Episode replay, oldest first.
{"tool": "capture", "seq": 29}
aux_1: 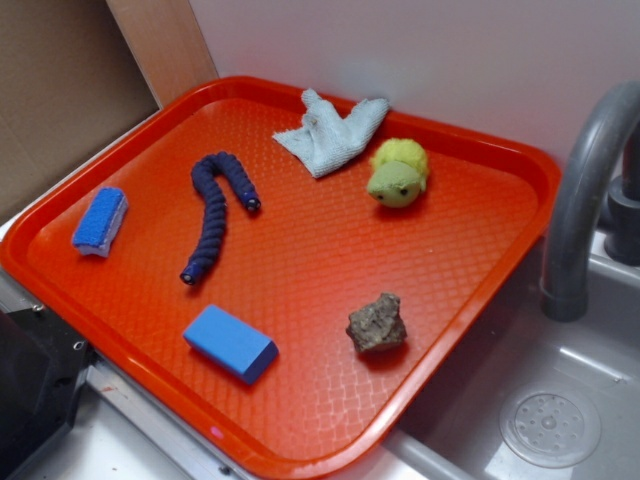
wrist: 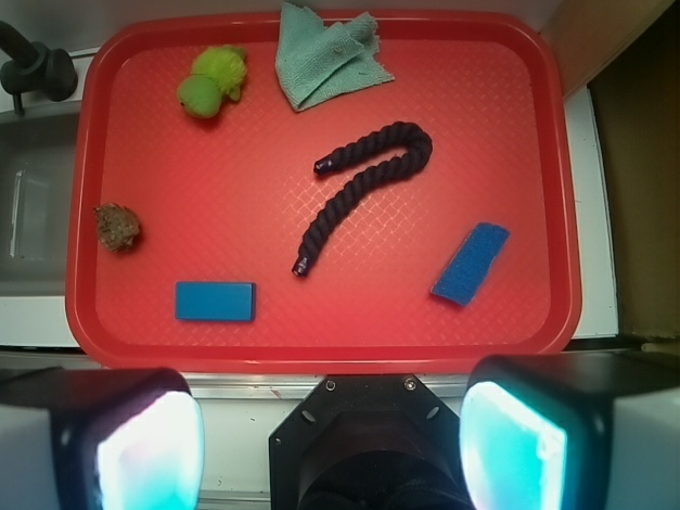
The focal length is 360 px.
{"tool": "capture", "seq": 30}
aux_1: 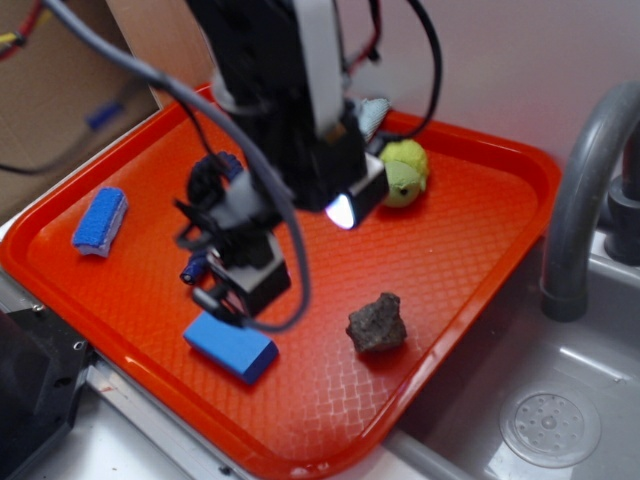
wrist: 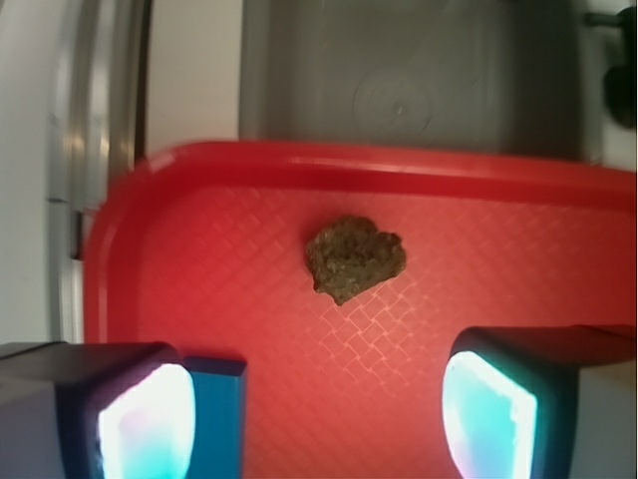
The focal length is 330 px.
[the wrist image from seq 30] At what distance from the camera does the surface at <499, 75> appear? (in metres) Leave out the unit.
0.174
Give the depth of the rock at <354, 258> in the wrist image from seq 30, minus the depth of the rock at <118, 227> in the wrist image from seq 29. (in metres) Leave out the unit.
-0.143
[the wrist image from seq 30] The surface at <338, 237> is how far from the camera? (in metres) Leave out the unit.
0.138
